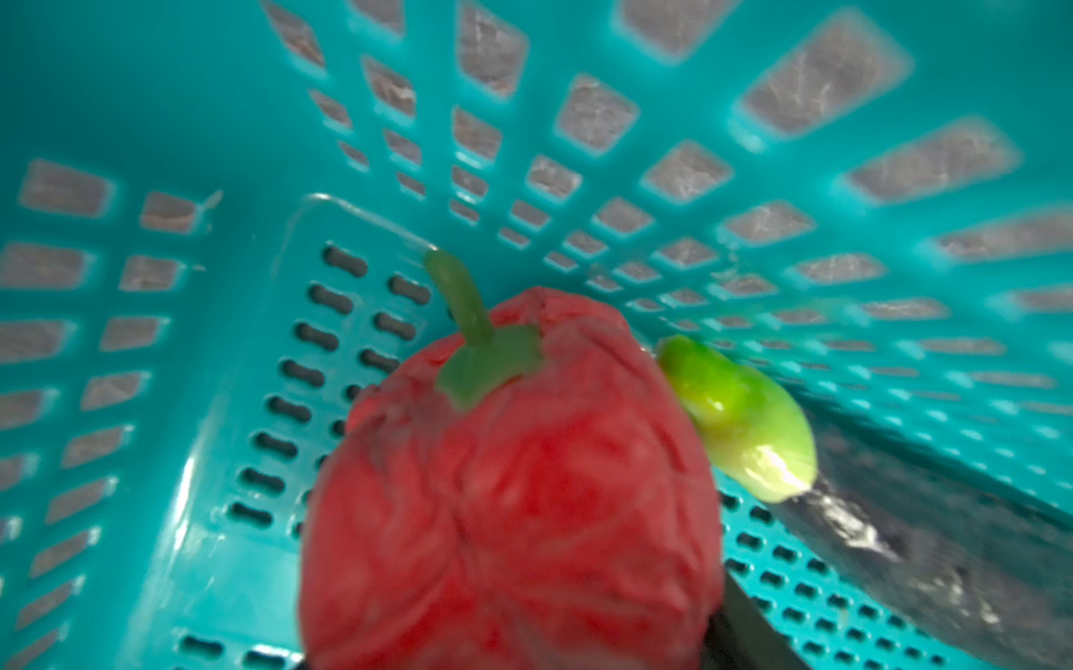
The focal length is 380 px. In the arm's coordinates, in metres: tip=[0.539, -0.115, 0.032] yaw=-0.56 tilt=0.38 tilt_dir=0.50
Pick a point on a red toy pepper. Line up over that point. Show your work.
Red toy pepper: pixel (456, 587)
Spot straight below the gripper: (531, 520)
Gap right in the picture ≈ -0.018 m
Gap up in the picture ≈ 0.022 m, after correcting for the viewing angle (in raw pixels, the point is below the landing spot)
Picture right, in the arm's axes = (cos(yaw), sin(yaw)) = (cos(-0.56), sin(-0.56)) = (0.847, -0.531)
Picture up, in the arm's axes = (-sin(yaw), cos(yaw)) = (0.531, 0.847)
Move = gap right × picture right + gap up × picture up = -0.018 × (0.847, -0.531) + 0.022 × (0.531, 0.847) = (-0.004, 0.028) m
New position = tip + move = (0.539, -0.115) + (-0.004, 0.028) = (0.535, -0.087) m
Distance to move = √((-0.004)² + 0.028²) = 0.028 m
Already lined up (within 0.02 m)? 0.028 ≥ 0.02, so no
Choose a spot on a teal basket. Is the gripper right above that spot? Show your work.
Teal basket: pixel (210, 294)
Spot straight below the gripper: (531, 520)
Gap right in the picture ≈ -0.068 m
Gap up in the picture ≈ 0.059 m
Picture right, in the arm's axes = (cos(yaw), sin(yaw)) = (cos(-0.56), sin(-0.56)) = (0.847, -0.531)
Picture up, in the arm's axes = (-sin(yaw), cos(yaw)) = (0.531, 0.847)
Move = gap right × picture right + gap up × picture up = -0.068 × (0.847, -0.531) + 0.059 × (0.531, 0.847) = (-0.026, 0.086) m
New position = tip + move = (0.539, -0.115) + (-0.026, 0.086) = (0.513, -0.029) m
Distance to move = √((-0.026)² + 0.086²) = 0.090 m
Lined up (within 0.02 m)? 0.090 ≥ 0.02, so no
